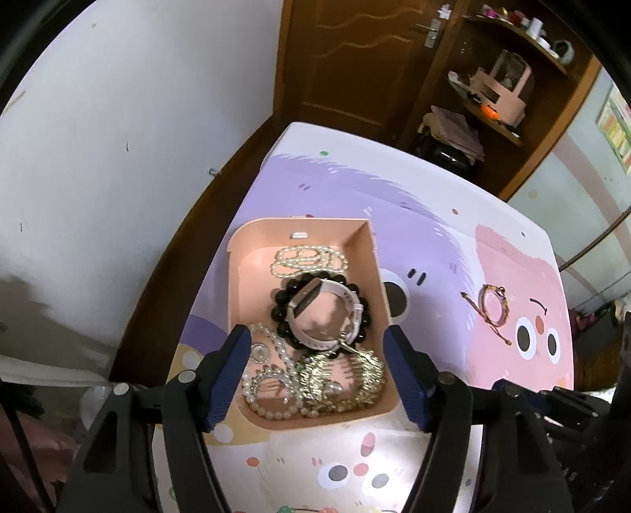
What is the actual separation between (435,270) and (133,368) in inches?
39.77

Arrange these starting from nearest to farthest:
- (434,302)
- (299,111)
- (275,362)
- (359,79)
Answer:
(275,362) < (434,302) < (359,79) < (299,111)

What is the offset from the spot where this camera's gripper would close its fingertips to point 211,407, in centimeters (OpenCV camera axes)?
(-3.3, 1.0, -6.6)

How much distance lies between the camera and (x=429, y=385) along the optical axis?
70mm

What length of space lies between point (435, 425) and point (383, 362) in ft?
0.456

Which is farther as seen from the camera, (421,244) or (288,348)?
(421,244)

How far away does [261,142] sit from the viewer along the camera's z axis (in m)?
1.338

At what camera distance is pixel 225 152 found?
1.052 meters

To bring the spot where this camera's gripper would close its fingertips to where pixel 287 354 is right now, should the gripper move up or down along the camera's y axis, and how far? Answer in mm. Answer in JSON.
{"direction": "down", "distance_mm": 41}

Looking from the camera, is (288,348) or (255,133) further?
(255,133)

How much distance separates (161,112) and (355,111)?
1.170m

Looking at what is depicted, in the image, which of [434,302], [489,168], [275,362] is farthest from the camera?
[489,168]

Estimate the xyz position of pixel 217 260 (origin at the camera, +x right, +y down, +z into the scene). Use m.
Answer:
(-0.101, -0.008, 0.240)

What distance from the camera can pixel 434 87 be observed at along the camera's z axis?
3.109 ft

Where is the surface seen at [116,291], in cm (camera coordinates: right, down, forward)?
(-65.6, 7.6, 61.3)

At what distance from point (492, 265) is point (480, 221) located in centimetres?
8.8

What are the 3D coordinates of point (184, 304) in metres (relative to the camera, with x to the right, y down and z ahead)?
(-0.503, 0.141, 0.845)

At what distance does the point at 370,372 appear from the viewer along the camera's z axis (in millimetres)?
189

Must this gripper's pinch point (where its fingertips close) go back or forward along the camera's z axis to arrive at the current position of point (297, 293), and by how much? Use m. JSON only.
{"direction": "forward", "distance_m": 0.076}

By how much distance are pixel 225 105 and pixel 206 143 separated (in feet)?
0.670

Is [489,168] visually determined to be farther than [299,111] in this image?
No

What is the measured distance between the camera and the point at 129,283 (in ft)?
2.218

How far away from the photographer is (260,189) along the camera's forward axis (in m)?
0.295

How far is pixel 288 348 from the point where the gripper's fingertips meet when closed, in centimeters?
8.8

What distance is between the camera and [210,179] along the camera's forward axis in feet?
3.368

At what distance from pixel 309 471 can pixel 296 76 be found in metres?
1.673

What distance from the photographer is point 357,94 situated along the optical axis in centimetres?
117.7
